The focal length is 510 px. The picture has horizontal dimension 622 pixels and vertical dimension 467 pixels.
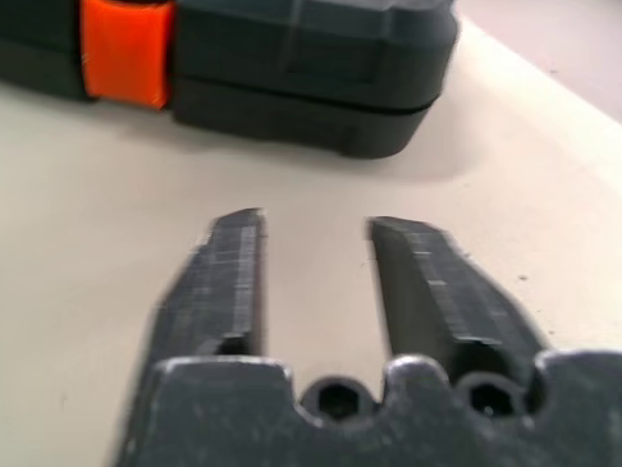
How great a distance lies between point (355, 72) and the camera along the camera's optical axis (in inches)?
6.87

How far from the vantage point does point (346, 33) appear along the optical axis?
166mm

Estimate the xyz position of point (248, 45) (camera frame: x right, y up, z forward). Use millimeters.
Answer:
(-21, 63, 167)

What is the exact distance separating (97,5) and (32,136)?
0.06 m

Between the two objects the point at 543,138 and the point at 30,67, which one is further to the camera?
the point at 543,138

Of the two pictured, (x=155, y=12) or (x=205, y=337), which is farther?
(x=155, y=12)

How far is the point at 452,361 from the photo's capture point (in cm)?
7.1

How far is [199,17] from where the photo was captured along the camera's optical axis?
161mm

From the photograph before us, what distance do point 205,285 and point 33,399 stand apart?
0.09m

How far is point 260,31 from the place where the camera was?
16.4 cm

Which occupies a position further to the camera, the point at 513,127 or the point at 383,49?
the point at 513,127

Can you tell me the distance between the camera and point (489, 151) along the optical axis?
0.766ft

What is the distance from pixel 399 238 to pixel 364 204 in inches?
4.04

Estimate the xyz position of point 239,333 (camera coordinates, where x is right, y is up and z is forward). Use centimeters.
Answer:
(-0.9, -1.3, 6.8)

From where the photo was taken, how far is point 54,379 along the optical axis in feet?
0.43

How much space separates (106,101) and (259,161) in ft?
0.22

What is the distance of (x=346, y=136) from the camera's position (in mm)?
197
